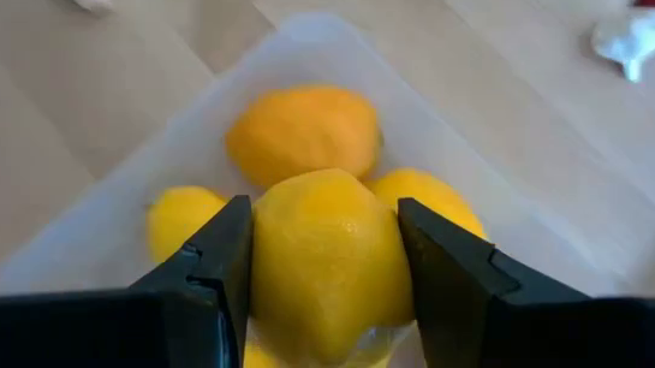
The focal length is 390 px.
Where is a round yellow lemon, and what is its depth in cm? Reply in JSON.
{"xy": [188, 205], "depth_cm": 17.2}
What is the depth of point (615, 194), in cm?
22.6
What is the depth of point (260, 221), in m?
0.09
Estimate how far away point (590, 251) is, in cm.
22.1
